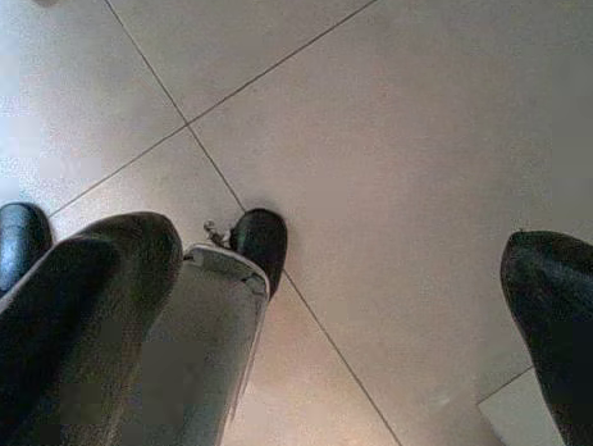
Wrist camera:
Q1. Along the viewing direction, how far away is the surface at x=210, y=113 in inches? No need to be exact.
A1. 24

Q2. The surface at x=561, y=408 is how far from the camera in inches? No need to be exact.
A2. 3

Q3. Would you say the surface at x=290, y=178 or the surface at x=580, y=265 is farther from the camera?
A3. surface at x=290, y=178

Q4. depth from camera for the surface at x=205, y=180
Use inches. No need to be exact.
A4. 24

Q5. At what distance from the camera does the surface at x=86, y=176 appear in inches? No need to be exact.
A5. 24

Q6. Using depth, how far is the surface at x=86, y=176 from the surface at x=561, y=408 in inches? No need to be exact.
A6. 24

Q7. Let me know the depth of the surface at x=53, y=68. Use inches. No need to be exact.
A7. 24

